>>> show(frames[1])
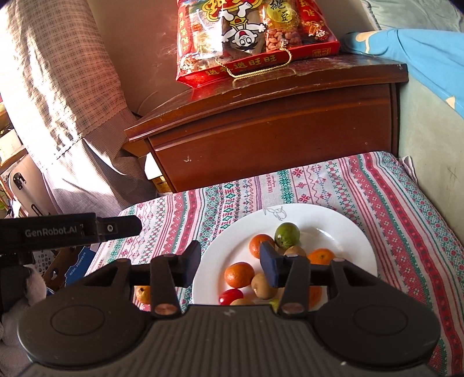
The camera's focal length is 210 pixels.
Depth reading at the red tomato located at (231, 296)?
203 mm.
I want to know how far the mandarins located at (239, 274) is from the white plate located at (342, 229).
129 mm.
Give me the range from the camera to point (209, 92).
339 mm.
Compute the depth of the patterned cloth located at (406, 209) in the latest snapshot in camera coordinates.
212 mm.
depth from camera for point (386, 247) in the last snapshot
191 mm.
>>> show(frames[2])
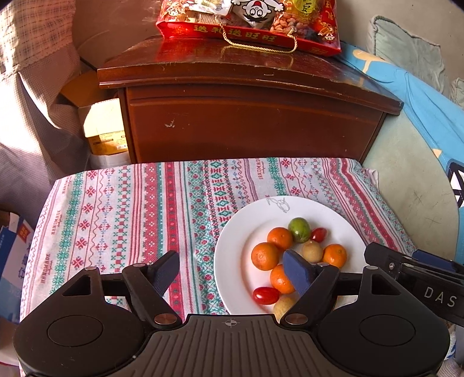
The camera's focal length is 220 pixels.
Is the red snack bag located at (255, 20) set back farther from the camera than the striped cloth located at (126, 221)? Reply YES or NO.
YES.
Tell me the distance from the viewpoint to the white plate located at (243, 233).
264 mm.
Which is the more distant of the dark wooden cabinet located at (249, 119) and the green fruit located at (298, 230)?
The dark wooden cabinet.
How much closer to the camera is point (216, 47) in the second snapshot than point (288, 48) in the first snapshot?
52 mm.
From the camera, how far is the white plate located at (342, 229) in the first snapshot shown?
226 mm.
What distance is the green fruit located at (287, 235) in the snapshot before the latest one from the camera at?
233 mm.
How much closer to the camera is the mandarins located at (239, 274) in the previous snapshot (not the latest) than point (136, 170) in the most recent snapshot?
96 mm.
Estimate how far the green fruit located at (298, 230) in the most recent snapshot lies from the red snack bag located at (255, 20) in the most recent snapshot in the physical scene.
409 mm.
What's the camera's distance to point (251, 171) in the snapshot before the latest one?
378 mm.
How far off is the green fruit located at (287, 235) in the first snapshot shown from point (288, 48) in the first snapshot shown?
395 mm.
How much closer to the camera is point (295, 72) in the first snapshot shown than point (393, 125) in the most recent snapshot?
67 mm.
